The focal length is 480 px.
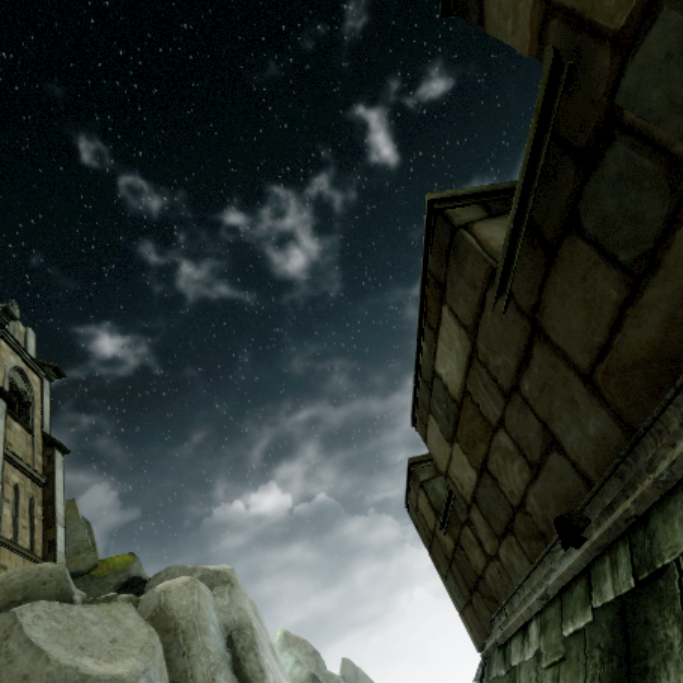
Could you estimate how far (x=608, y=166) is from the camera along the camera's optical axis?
1.60m

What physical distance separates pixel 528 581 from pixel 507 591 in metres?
0.70

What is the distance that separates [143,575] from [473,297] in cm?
2504

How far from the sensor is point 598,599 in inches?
72.2

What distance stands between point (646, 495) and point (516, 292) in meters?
1.13

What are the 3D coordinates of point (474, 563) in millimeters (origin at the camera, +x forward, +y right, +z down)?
(4370, 1281, 2108)

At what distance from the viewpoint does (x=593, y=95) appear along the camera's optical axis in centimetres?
158

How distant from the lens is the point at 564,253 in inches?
76.3

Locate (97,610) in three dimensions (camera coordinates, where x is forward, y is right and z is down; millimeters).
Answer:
(13667, -6729, 7544)

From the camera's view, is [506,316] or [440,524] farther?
[440,524]

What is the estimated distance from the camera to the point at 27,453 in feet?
67.8

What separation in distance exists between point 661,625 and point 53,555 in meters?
22.2

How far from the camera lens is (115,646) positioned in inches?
498

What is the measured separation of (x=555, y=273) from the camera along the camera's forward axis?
2.03 m

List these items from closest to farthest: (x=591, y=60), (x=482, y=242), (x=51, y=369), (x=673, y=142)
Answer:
(x=673, y=142) < (x=591, y=60) < (x=482, y=242) < (x=51, y=369)

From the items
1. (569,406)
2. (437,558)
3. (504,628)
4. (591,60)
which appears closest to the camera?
(591,60)

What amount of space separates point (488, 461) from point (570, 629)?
53.5 inches

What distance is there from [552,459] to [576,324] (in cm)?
88

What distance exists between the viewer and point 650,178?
145 centimetres

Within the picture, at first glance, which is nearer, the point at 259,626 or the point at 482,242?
the point at 482,242

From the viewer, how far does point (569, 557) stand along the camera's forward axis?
2360 mm

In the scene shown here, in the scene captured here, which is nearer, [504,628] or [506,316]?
[506,316]

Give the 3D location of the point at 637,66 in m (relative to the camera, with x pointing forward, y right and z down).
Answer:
(1.40, 0.88, -0.81)
